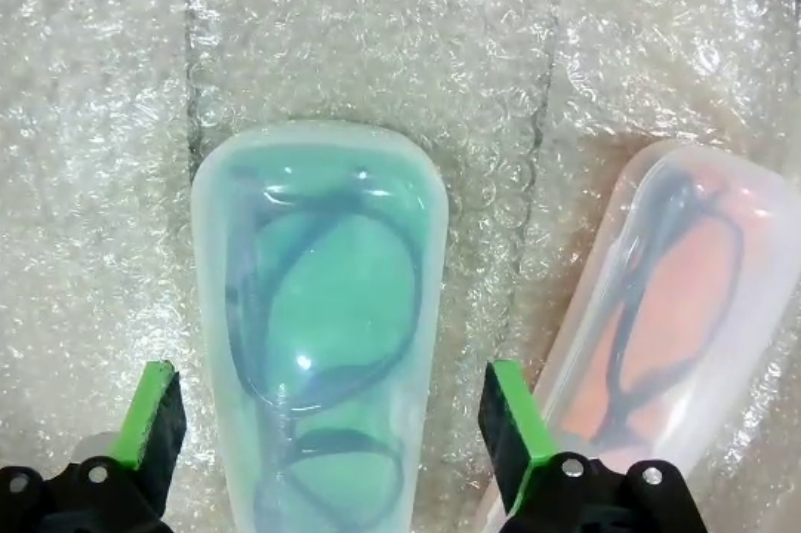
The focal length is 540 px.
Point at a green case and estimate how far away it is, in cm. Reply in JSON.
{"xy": [317, 319], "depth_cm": 13.5}
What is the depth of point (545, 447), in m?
0.100
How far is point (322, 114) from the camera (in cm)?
12.8
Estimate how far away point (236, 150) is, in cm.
12.6
